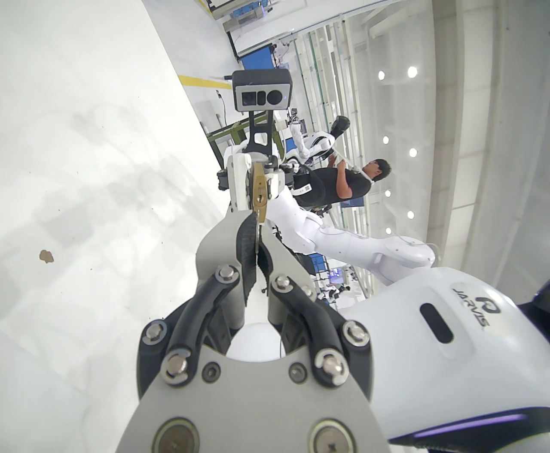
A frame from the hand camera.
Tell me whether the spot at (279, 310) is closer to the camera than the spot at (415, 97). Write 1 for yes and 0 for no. 1
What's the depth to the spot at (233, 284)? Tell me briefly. Roughly 8.4 centimetres.
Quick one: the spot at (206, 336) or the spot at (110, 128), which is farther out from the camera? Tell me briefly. The spot at (110, 128), it's more distant.
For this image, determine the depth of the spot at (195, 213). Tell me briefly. The spot at (195, 213) sits about 48.6 centimetres away.
